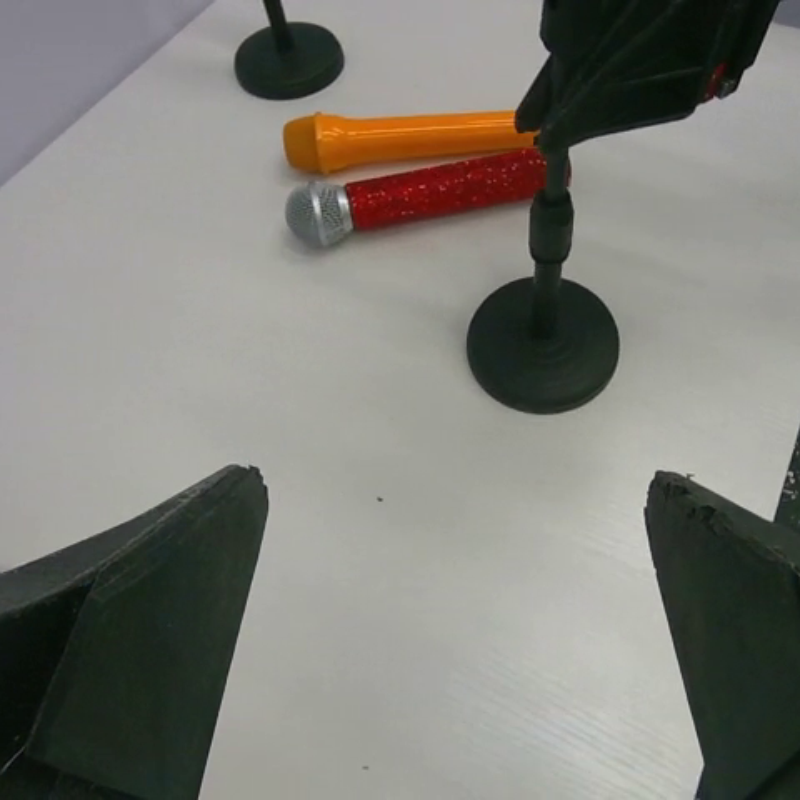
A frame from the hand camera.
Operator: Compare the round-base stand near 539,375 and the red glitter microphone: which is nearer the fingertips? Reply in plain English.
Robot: Looks like the round-base stand.
